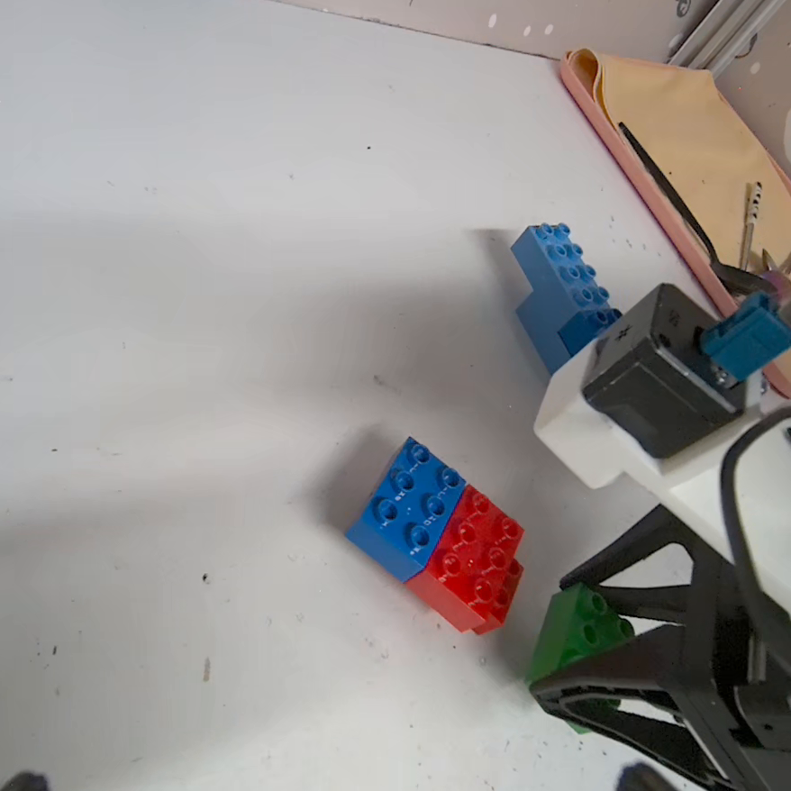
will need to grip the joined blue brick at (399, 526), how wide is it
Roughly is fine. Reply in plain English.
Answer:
Somewhere near 3 cm.
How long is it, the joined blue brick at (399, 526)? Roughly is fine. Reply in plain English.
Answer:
Probably 5 cm.
